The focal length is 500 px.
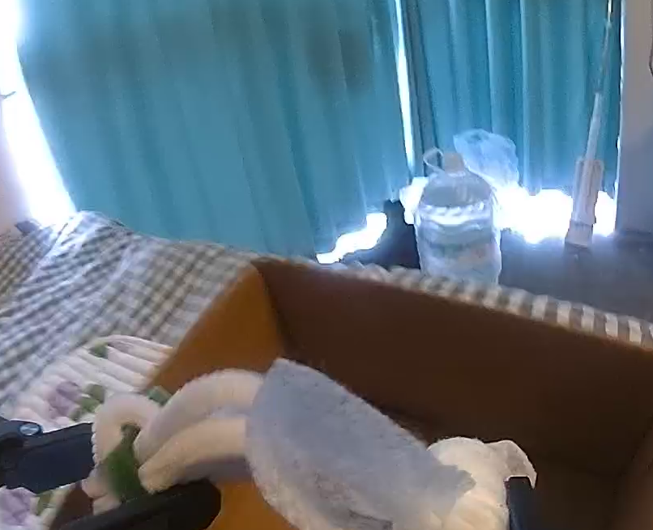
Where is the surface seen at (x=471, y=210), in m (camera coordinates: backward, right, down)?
(-1.453, 0.427, -0.170)

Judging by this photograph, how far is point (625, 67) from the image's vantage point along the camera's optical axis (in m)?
1.521

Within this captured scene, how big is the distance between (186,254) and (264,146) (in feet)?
3.388

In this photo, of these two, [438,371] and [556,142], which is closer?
[438,371]

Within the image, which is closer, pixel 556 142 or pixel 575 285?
pixel 575 285

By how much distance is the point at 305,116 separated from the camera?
165.2cm

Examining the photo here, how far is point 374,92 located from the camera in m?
1.939

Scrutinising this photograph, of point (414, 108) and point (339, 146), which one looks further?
point (414, 108)

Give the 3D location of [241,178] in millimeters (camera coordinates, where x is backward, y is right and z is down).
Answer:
(-1481, -262, -263)

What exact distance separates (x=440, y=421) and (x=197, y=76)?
1256mm

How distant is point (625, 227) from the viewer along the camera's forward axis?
1.776m

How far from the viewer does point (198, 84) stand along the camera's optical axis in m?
1.287

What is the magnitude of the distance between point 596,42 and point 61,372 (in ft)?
6.486

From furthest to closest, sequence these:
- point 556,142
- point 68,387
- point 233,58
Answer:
point 556,142, point 233,58, point 68,387

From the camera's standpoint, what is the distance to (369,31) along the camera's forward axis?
6.015ft

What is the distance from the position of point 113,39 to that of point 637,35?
166.3cm

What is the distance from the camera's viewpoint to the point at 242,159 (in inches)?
57.82

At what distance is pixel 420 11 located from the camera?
1898mm

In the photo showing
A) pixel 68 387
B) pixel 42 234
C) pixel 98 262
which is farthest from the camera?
pixel 42 234

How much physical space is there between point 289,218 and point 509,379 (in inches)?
58.81

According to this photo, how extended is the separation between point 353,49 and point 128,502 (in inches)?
74.02

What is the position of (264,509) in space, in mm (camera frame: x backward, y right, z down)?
(-263, -41, 137)

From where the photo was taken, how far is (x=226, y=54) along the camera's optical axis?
1336 millimetres
